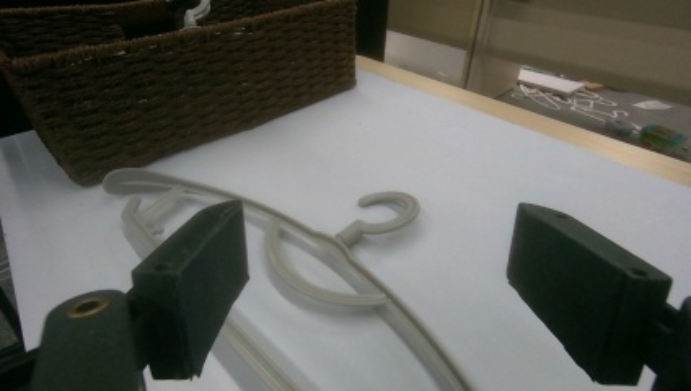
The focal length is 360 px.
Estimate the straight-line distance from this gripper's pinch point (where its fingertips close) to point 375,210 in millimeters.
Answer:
206

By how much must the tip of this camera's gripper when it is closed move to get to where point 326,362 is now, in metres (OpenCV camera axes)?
(-0.020, 0.093, 0.099)

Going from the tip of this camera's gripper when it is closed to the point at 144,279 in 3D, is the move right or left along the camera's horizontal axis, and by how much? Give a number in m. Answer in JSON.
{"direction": "left", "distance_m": 0.045}

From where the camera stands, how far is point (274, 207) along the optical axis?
0.323m

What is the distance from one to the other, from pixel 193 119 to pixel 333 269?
9.42 inches

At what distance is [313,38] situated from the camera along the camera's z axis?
44.3cm

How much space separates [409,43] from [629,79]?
116.3 cm

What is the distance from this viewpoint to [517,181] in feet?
1.141

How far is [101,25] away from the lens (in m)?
0.508

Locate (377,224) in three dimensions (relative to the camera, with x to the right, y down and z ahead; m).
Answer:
(0.026, 0.023, 0.284)

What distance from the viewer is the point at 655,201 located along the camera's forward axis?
1.053 ft

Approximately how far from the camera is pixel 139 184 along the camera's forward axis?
0.350 metres

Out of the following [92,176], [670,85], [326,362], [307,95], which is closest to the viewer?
[326,362]

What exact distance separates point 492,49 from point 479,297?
1580mm

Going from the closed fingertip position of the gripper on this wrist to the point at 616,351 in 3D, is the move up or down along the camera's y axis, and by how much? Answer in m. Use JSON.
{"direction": "down", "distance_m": 0.024}

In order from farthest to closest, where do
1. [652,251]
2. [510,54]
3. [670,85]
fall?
1. [510,54]
2. [670,85]
3. [652,251]

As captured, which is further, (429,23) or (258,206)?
(429,23)

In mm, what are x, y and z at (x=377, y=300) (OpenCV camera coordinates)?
(21, 69, 234)

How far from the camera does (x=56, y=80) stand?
0.972 ft

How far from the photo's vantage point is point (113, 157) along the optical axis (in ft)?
1.154

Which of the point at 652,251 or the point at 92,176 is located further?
the point at 92,176

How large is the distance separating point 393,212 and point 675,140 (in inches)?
68.15

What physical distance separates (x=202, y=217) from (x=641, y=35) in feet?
5.113

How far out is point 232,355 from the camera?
21.5cm

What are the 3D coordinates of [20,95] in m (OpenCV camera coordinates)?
(-0.272, -0.084, 0.296)

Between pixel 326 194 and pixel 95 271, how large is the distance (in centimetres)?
19.4

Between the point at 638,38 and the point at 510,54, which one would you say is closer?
the point at 638,38
